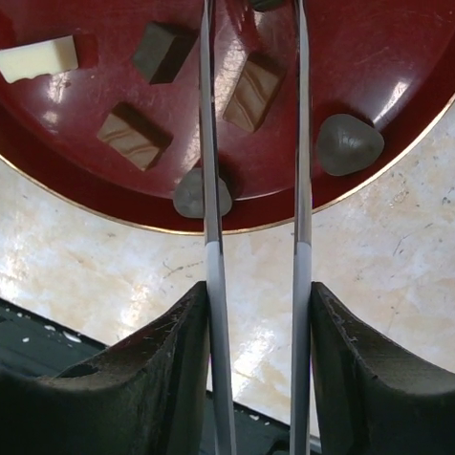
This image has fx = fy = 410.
the brown block located at [251, 91] measured width ... 19 millimeters.
estimated depth of the brown block located at [251, 91] ... 207 millimeters.
the brown block located at [251, 91] measured length ... 38 millimeters.
